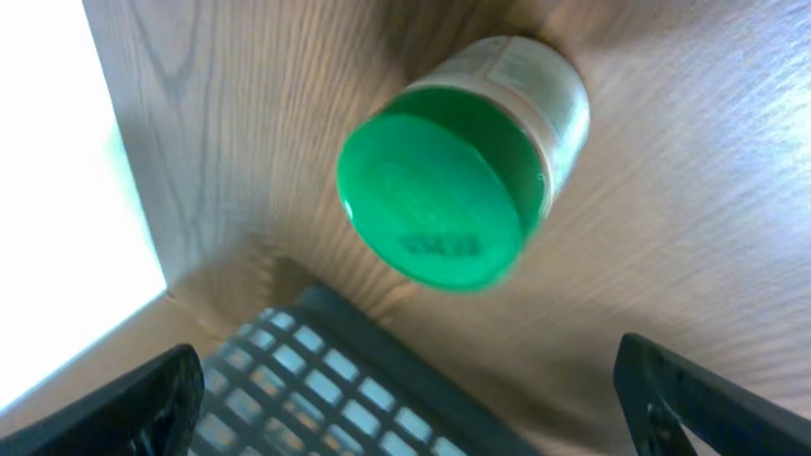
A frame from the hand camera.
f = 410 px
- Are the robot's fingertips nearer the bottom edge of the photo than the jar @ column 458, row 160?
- yes
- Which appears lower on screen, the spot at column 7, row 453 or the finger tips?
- the spot at column 7, row 453
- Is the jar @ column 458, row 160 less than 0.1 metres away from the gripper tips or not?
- yes
